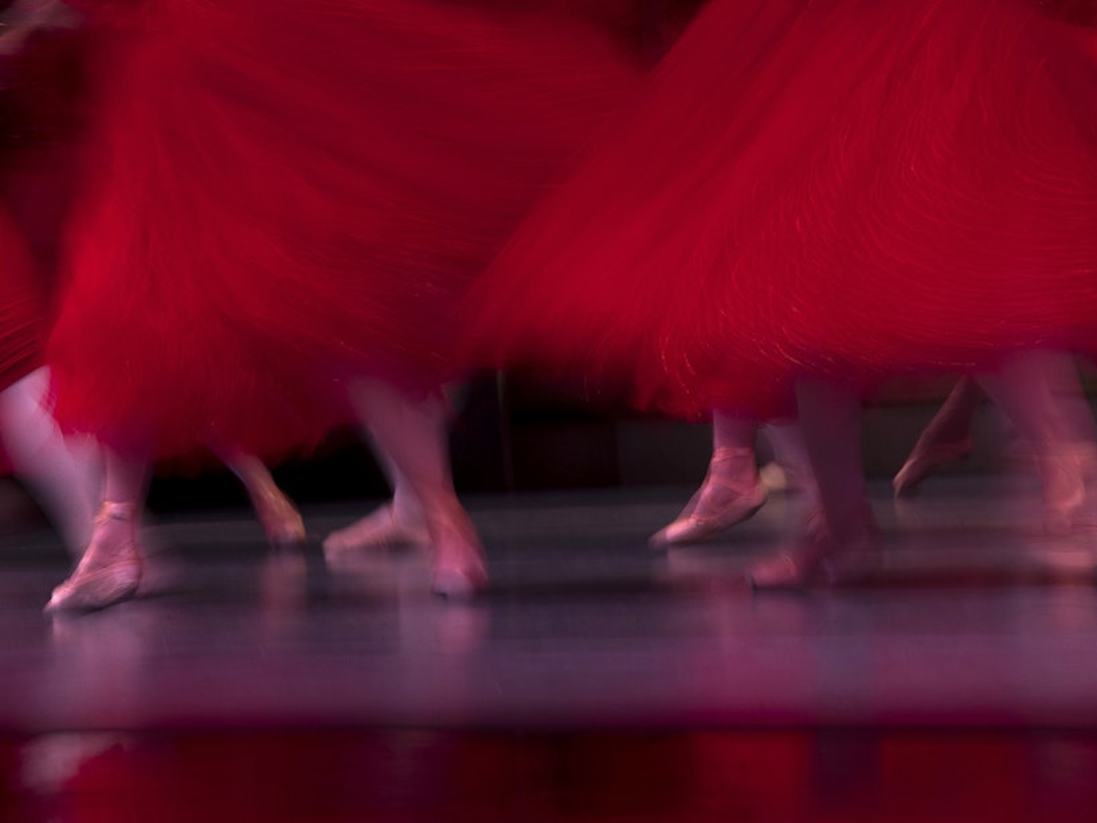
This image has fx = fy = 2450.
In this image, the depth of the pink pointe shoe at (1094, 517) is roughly 3.5 m.
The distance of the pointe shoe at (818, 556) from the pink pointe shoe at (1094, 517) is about 0.5 m.
